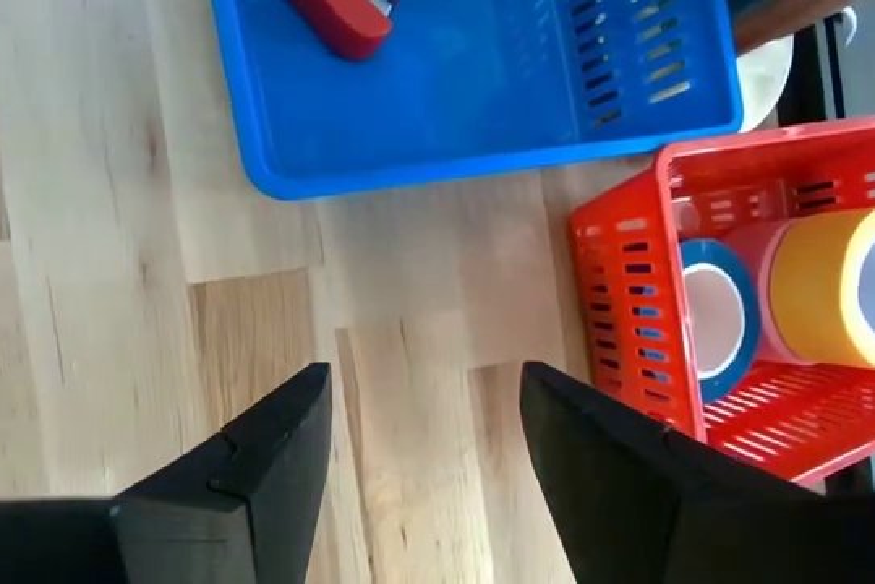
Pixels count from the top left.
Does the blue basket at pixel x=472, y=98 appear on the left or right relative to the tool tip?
right

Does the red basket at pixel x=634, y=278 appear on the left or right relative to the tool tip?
right

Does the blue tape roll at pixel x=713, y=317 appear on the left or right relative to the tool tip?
right

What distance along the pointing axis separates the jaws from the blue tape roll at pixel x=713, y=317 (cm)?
8.0

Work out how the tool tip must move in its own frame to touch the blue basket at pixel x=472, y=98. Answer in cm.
right: 2.1, up: 5.5, forward: 10.7

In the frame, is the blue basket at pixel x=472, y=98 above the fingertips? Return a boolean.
true

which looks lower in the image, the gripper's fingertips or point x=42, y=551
point x=42, y=551

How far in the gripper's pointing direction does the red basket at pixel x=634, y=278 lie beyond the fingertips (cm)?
6.4

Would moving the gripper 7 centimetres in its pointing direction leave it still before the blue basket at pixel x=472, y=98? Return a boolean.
true

